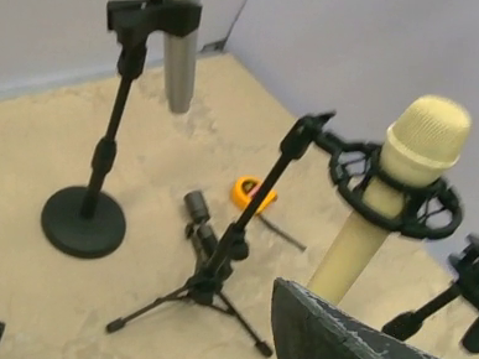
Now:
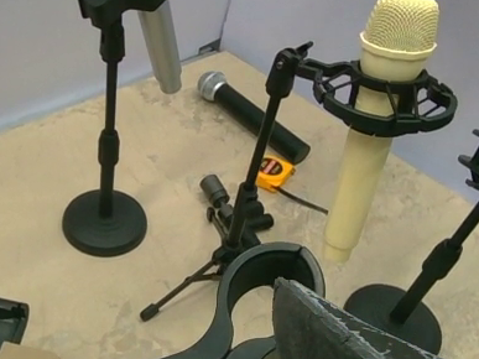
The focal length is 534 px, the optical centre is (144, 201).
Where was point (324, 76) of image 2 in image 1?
[342, 154]
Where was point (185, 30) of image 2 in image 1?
hidden
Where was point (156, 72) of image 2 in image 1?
[168, 90]
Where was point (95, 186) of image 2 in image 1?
[81, 183]
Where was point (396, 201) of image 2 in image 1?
hidden
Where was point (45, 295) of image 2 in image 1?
[13, 290]
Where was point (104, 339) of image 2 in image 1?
[67, 346]
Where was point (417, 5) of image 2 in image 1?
[451, 122]
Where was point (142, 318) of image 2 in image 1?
[107, 330]
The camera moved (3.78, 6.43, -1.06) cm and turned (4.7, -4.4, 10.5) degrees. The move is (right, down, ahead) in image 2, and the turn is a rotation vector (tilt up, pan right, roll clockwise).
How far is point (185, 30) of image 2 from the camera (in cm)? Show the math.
Same point in image 1: hidden, so can't triangulate
Depth by eye ≈ 100.8 cm
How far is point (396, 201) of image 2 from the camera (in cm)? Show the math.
Same point in image 1: hidden, so can't triangulate
Depth by eye ≈ 78.4 cm
